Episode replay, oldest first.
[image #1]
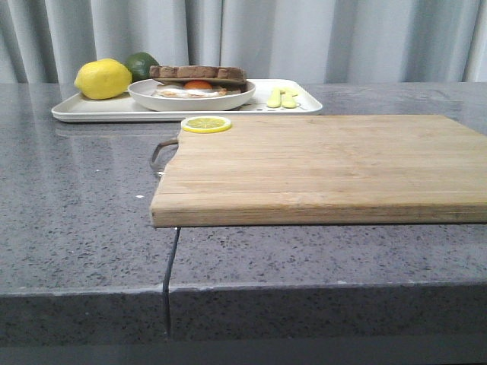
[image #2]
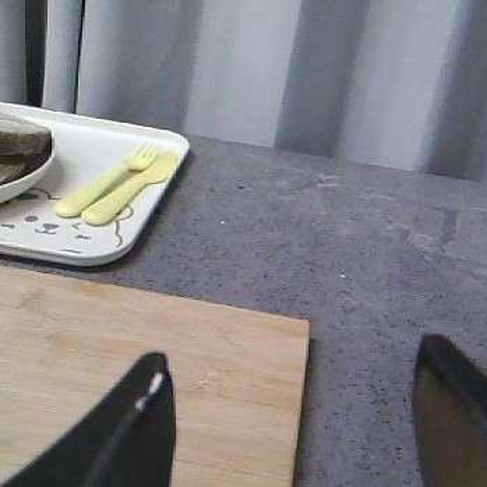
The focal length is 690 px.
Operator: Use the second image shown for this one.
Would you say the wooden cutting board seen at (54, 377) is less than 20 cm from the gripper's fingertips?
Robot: no
